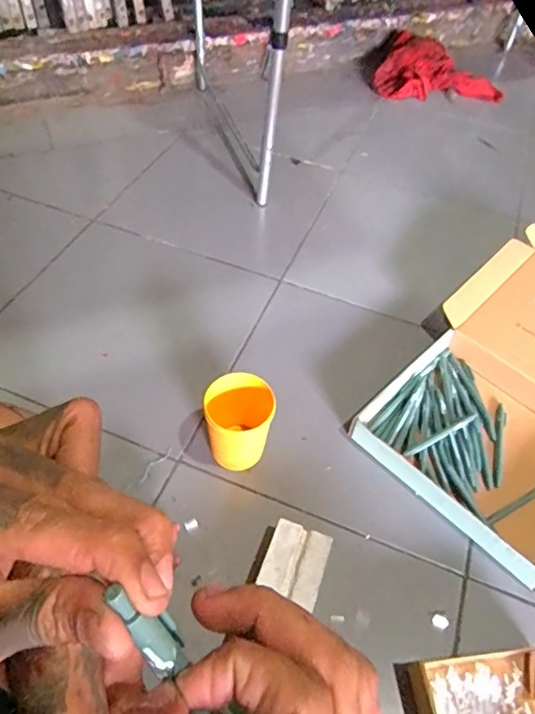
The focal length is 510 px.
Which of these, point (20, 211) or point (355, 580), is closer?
point (355, 580)

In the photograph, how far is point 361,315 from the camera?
0.846 metres

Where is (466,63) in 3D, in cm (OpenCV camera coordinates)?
(58.9, -86.9, 152.2)

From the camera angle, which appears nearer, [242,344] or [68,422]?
[68,422]

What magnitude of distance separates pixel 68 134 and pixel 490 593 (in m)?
1.184

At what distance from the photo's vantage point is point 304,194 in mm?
1078

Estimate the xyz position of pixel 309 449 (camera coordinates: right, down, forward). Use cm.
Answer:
(6.1, 13.2, 73.7)

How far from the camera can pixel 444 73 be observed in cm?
132.2

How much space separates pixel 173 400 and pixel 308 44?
3.561ft

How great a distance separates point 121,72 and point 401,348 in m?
0.977

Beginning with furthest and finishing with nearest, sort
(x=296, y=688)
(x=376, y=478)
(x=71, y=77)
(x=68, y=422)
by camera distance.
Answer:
(x=71, y=77)
(x=376, y=478)
(x=68, y=422)
(x=296, y=688)

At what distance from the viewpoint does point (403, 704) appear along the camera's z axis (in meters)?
0.549

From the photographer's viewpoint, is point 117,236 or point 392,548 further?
point 117,236

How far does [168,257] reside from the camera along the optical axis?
949 millimetres

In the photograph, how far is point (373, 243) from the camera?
0.999 m

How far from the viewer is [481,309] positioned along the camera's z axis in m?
0.841

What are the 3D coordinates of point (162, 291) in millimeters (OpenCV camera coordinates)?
(-183, -114, 896)

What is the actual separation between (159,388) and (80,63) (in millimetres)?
874

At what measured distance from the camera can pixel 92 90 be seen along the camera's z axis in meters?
1.252

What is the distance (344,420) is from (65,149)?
862 mm

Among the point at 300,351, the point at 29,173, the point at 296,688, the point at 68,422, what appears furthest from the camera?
the point at 29,173

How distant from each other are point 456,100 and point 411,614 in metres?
1.203

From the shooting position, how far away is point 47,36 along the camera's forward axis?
121.0 cm
